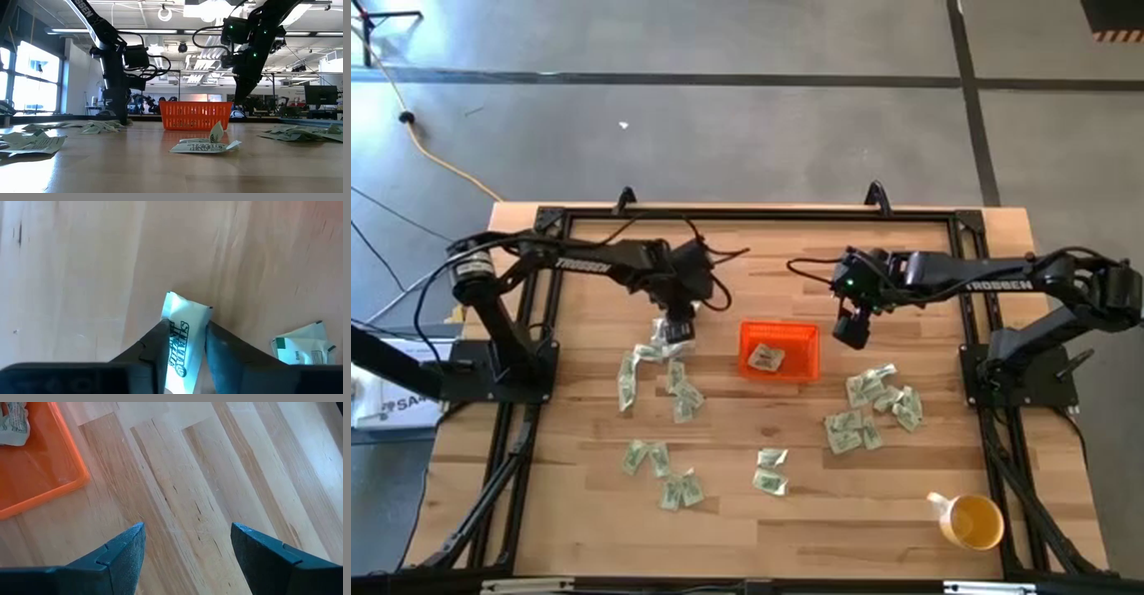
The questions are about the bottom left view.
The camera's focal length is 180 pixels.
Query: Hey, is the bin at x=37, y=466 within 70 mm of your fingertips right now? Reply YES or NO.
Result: NO
